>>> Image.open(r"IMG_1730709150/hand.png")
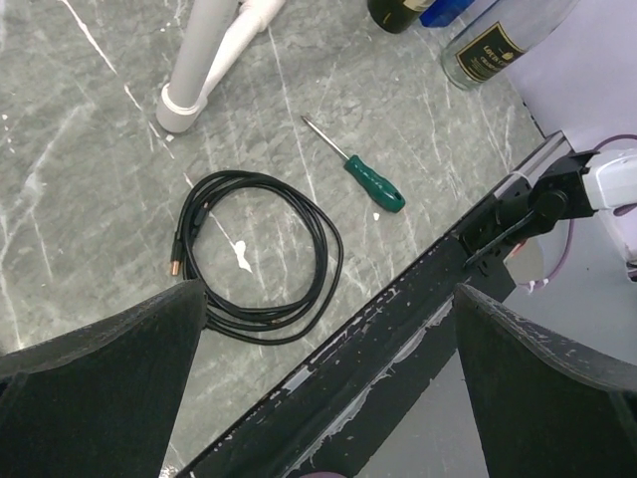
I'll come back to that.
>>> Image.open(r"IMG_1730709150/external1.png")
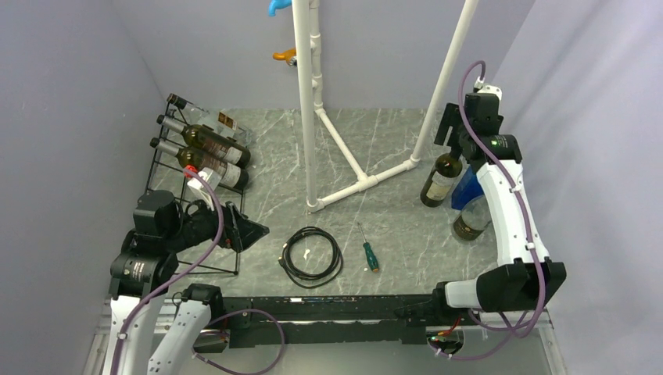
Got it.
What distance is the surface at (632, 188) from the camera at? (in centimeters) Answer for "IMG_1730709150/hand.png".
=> 44.5
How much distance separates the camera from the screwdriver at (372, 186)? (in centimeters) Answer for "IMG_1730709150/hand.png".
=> 50.8
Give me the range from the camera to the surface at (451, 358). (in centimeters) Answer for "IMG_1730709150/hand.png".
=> 51.3
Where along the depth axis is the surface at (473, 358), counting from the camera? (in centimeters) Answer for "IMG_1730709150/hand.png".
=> 12.3
